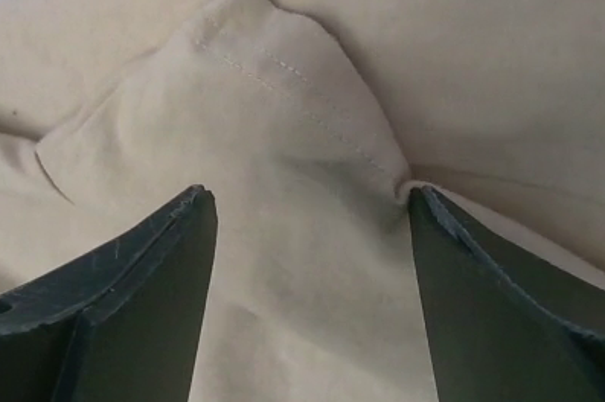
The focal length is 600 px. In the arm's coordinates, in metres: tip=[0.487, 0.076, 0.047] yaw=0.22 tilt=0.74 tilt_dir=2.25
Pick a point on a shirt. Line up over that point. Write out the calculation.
Shirt: at (273, 134)
Spot straight below the gripper: (334, 179)
Gap right in the picture ≈ -0.017 m
Gap up in the picture ≈ 0.012 m
Picture right, in the arm's axes = (cos(yaw), sin(yaw)) = (cos(0.22), sin(0.22)) = (0.976, 0.218)
Picture up, in the arm's axes = (-sin(yaw), cos(yaw)) = (-0.218, 0.976)
Move = gap right · picture right + gap up · picture up = -0.017 · (0.976, 0.218) + 0.012 · (-0.218, 0.976) = (-0.019, 0.008) m
Goal = tip + move = (0.487, 0.076) + (-0.019, 0.008) = (0.468, 0.084) m
Distance to move = √((-0.019)² + 0.008²) = 0.021 m
Lined up before moving (within 0.02 m)? 0.021 ≥ 0.02, so no
